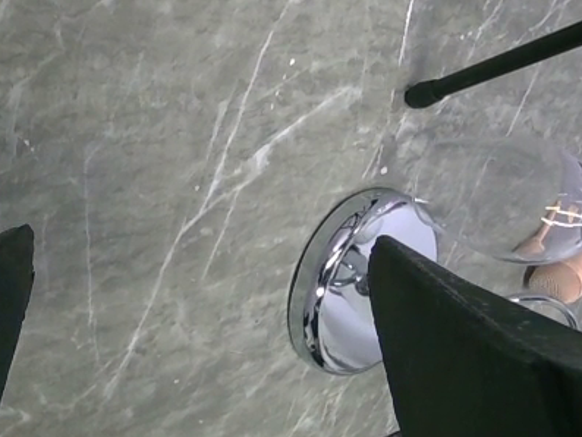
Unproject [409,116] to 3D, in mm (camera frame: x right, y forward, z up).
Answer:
(87, 435, 76)

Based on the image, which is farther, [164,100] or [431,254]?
[431,254]

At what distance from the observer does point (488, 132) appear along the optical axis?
517 millimetres

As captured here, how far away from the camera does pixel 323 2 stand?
34.4 cm

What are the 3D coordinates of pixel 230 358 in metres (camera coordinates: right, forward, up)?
(-0.041, 0.388, -0.093)

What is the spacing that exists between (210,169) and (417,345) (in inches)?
8.95

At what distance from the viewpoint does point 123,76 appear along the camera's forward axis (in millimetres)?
272

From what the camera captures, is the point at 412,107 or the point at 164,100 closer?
the point at 164,100

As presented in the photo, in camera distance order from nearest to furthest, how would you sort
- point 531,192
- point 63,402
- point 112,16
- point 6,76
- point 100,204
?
point 6,76
point 112,16
point 100,204
point 63,402
point 531,192

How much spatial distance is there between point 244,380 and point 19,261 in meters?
0.290

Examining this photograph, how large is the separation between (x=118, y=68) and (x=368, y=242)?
22.2 centimetres

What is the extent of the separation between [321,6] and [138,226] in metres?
0.171

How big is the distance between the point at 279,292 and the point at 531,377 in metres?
0.328

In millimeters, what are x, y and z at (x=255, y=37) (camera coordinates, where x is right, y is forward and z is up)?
(-20, 318, 102)

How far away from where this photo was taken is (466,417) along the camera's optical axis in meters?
0.094

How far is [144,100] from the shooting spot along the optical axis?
28.4cm

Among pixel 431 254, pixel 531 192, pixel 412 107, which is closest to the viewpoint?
pixel 531 192

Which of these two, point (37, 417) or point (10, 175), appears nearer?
point (10, 175)

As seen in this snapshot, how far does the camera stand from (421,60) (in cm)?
42.4

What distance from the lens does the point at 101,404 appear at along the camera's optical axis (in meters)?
0.328

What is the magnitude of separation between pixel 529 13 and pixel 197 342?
0.391 metres

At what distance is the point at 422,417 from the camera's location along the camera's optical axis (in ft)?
0.373

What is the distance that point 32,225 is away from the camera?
0.265m
